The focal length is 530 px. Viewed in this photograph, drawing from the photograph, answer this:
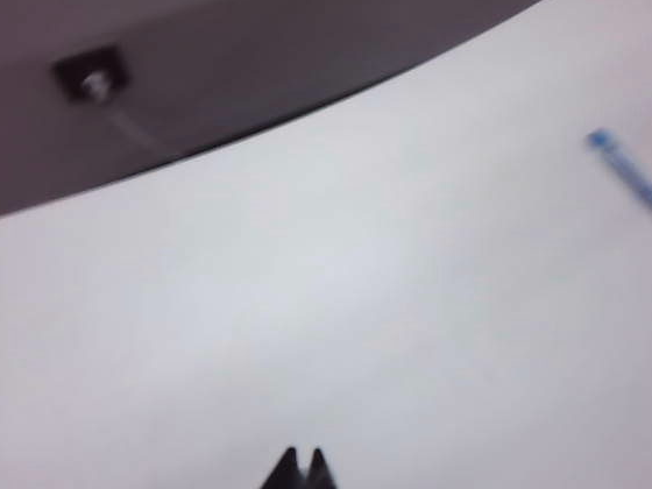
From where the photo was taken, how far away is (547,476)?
33.7 centimetres

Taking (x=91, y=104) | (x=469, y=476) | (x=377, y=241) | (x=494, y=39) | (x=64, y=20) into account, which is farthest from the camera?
(x=91, y=104)

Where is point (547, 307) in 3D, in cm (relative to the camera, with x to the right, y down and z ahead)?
(16.2, 4.6, 37.7)

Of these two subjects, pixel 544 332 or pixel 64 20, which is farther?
pixel 64 20

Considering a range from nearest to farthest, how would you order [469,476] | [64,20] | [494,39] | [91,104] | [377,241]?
[469,476] < [377,241] < [494,39] < [64,20] < [91,104]

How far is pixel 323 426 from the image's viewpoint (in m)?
0.337

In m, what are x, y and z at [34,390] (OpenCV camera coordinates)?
(-0.176, 0.089, 0.329)

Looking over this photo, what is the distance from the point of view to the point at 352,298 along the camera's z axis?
0.368 metres

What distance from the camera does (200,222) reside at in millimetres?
376

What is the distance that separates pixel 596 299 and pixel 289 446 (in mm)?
245

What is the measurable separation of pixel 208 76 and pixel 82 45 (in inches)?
8.22

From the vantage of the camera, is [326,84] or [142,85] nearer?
[142,85]

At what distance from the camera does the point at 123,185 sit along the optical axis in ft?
1.243

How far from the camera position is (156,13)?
0.732 meters

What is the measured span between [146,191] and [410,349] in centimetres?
21.5

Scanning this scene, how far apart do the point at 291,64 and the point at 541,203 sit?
0.660 meters

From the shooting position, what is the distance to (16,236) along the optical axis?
0.359m

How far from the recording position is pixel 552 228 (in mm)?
401

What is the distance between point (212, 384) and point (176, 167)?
0.514ft

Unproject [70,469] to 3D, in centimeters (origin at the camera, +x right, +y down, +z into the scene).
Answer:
(-14.9, 13.2, 31.6)

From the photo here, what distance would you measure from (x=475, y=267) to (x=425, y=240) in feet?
0.137

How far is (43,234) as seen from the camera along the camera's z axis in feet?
1.186
